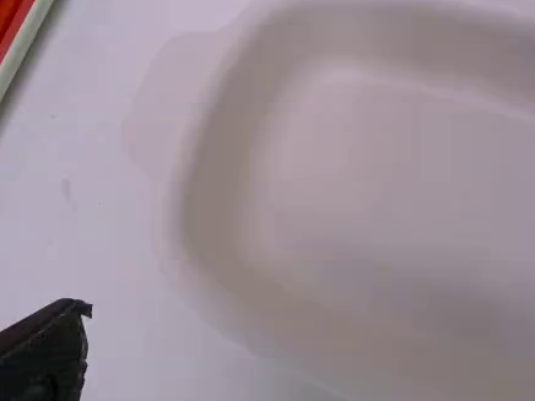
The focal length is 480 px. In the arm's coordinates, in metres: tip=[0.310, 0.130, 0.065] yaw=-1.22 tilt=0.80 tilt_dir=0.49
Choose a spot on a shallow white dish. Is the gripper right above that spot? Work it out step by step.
Shallow white dish: at (196, 217)
Going straight down, the gripper lands at: (356, 321)
Gap right in the picture ≈ -0.057 m
Gap up in the picture ≈ 0.037 m
Picture right, in the arm's axes = (cos(yaw), sin(yaw)) = (cos(-1.22), sin(-1.22)) = (0.344, -0.939)
Picture up, in the arm's axes = (-sin(yaw), cos(yaw)) = (0.939, 0.344)
Move = gap right × picture right + gap up × picture up = -0.057 × (0.344, -0.939) + 0.037 × (0.939, 0.344) = (0.015, 0.066) m
New position = tip + move = (0.310, 0.130) + (0.015, 0.066) = (0.325, 0.196) m
Distance to move = √(0.015² + 0.066²) = 0.068 m
Lined up (within 0.02 m)? 0.068 ≥ 0.02, so no
